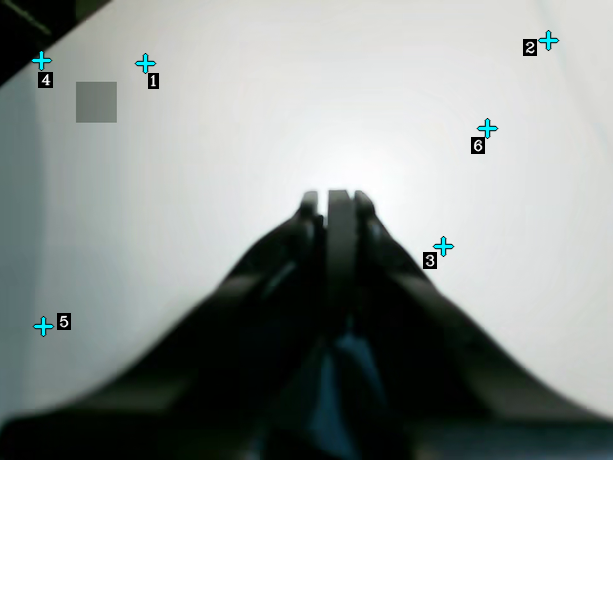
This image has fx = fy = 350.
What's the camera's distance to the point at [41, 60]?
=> 8.9 in
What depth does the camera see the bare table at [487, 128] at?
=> 10.7 in
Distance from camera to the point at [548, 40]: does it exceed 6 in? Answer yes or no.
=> Yes
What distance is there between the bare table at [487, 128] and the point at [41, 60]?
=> 12.4 in
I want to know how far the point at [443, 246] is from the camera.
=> 9.2 in
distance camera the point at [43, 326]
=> 7.3 in
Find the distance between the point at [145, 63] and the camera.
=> 9.3 in
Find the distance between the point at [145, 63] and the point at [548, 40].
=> 13.8 in
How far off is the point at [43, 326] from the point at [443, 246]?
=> 9.4 in
